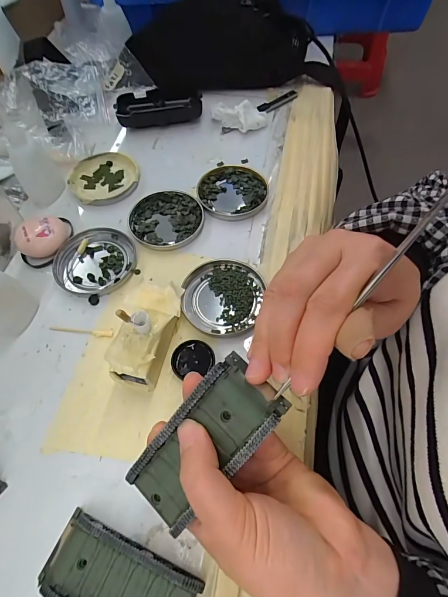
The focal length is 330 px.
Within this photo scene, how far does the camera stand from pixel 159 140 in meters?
0.436

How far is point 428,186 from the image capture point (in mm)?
333

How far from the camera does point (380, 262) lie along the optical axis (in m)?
0.160

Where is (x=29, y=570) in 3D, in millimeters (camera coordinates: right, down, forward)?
(-129, 180, 222)

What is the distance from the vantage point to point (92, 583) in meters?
0.204

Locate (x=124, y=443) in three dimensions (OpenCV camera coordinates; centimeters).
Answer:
(-7.6, 11.0, 25.5)

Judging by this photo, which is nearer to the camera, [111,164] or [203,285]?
[203,285]

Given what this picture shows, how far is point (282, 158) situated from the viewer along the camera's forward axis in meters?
0.408

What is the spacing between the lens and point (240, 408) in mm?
174

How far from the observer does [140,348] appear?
0.258 metres

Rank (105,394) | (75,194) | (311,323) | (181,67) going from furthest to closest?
(181,67) > (75,194) > (105,394) > (311,323)

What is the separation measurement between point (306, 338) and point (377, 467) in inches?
8.49

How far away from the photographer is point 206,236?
0.352 metres

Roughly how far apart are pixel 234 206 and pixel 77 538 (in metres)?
0.323

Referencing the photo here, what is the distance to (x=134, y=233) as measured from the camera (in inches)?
13.90

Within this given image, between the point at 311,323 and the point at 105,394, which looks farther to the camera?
the point at 105,394

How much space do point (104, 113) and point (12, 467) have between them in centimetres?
43.2

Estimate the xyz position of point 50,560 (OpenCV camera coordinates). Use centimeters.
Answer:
(-11.4, 17.1, 21.8)

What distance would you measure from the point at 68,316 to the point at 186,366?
0.122 m

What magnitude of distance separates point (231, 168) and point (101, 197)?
15.4 cm

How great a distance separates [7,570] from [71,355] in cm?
14.9

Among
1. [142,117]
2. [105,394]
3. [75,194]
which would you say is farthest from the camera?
[142,117]

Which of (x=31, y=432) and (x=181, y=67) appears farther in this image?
(x=181, y=67)
